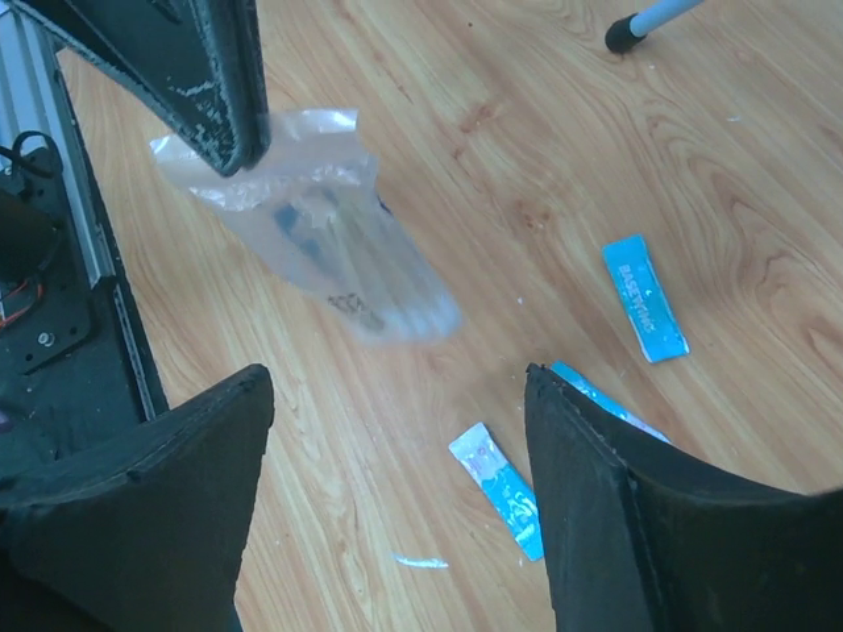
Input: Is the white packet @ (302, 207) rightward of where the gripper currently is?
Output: No
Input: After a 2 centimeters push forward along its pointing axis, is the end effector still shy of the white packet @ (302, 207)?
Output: Yes
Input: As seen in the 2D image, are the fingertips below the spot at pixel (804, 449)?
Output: No
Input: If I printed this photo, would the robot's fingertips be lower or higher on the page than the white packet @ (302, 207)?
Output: Lower
